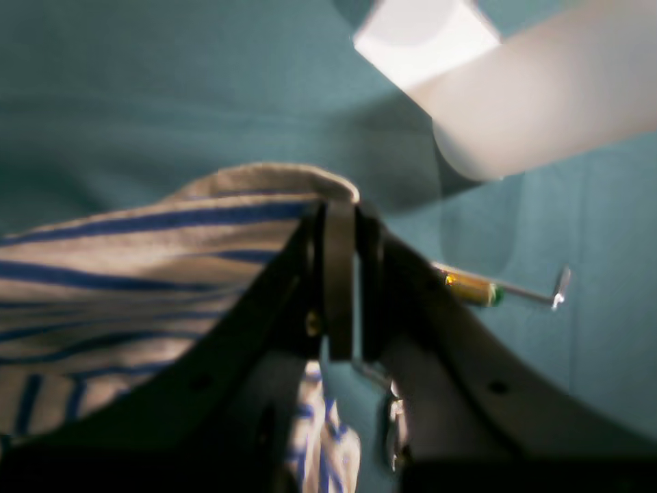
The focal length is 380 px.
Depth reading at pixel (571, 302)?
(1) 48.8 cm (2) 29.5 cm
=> 2
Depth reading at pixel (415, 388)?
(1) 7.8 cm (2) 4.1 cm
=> 1
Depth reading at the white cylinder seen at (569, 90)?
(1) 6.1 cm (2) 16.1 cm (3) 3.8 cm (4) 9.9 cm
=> 2
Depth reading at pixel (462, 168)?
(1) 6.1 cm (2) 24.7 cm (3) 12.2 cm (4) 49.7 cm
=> 2
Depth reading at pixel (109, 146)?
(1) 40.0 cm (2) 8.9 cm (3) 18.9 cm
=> 3
